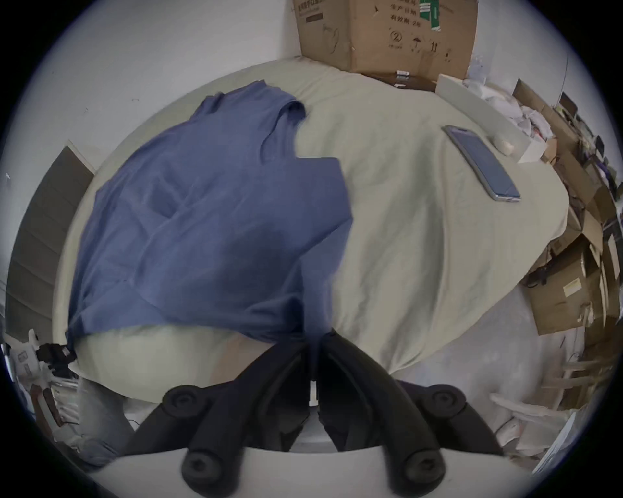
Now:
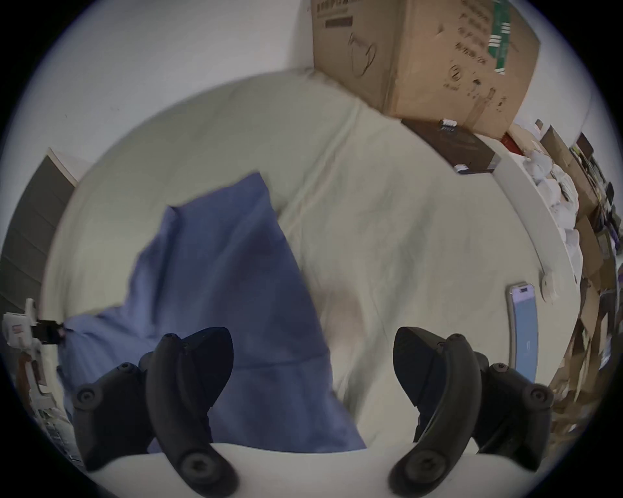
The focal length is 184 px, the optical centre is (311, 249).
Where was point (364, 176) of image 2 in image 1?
[329, 89]
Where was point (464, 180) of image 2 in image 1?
[403, 91]
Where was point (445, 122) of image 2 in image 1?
[398, 72]
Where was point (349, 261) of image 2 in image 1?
[319, 106]
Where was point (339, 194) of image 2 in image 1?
[314, 94]
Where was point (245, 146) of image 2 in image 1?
hidden
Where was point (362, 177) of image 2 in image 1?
[328, 89]
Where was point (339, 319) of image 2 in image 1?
[314, 118]
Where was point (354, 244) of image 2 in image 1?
[322, 103]
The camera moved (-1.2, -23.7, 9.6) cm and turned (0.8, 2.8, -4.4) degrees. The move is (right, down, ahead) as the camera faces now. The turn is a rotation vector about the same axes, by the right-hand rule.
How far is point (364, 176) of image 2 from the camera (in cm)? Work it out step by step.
In image 1: (329, 89)
Lens distortion: too large to triangulate
Estimated depth ≈ 19.3 cm
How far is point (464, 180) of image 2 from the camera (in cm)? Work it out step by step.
In image 1: (403, 91)
Lens distortion: too large to triangulate
Estimated depth ≈ 19.8 cm
